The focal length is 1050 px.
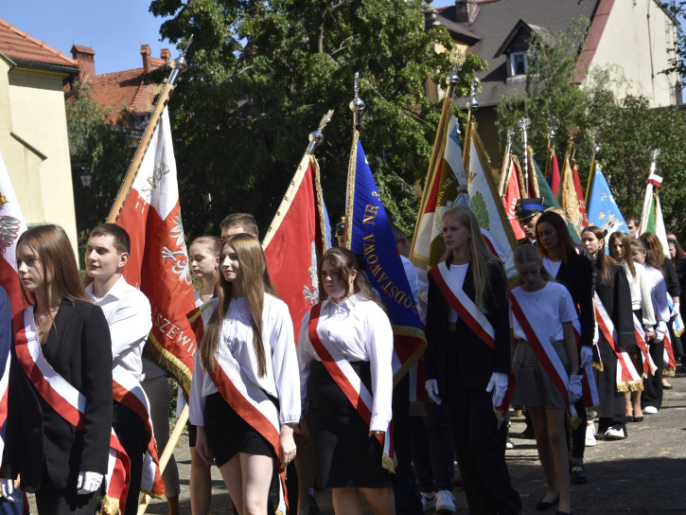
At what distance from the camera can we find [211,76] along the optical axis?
86.9 ft

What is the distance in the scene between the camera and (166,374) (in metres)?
6.78

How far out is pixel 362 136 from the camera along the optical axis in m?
27.0

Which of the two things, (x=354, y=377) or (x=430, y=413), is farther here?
(x=430, y=413)

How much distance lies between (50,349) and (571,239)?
188 inches

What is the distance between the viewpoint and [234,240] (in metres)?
5.19

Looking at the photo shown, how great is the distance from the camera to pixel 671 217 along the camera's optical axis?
2501 cm

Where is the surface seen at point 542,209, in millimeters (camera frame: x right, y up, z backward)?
(1811, 434, -9600)

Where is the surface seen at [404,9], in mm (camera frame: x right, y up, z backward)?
(1646, 6645, -28286)

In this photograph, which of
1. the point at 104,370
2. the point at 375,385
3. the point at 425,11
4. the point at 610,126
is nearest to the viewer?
the point at 104,370

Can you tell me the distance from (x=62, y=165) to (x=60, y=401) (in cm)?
2167

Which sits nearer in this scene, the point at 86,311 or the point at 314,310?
the point at 86,311

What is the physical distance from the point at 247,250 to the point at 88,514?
1.51m

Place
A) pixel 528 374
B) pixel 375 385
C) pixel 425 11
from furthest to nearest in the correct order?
1. pixel 425 11
2. pixel 528 374
3. pixel 375 385

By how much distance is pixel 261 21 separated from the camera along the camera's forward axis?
88.0ft

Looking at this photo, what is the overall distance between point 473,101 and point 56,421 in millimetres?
5298

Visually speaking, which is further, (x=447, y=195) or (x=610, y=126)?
(x=610, y=126)

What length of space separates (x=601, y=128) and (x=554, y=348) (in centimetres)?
2116

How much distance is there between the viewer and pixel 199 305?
6.85m

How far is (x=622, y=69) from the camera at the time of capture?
38.5m

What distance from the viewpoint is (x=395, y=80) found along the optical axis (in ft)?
93.4

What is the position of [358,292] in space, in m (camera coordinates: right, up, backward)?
(0.08, -0.19, -5.85)

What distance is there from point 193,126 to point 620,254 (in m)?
19.0
